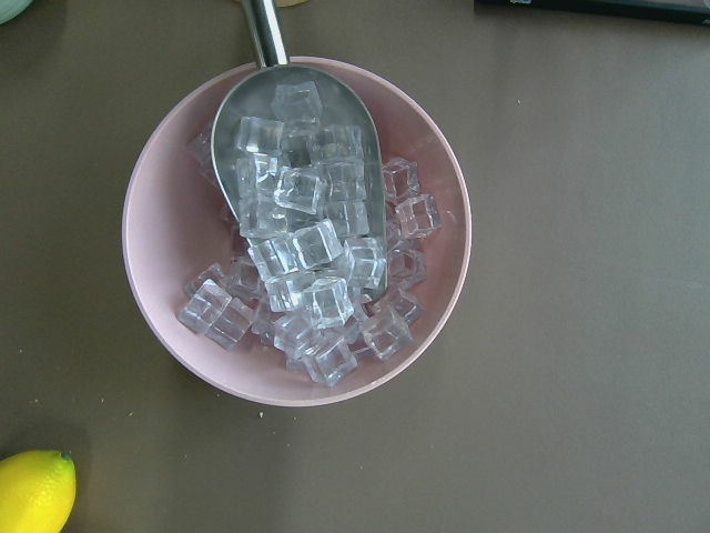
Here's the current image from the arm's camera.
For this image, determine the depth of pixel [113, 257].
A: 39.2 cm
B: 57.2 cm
A

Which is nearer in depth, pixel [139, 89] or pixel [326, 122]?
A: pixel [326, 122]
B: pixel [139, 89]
A

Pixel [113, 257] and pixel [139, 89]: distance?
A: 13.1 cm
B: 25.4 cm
A

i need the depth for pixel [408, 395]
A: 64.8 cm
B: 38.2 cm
B

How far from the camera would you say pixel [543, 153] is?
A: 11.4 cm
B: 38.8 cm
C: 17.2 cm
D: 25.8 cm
B

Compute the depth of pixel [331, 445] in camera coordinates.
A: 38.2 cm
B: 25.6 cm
A

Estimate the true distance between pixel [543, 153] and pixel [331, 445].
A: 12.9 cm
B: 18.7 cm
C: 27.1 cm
C

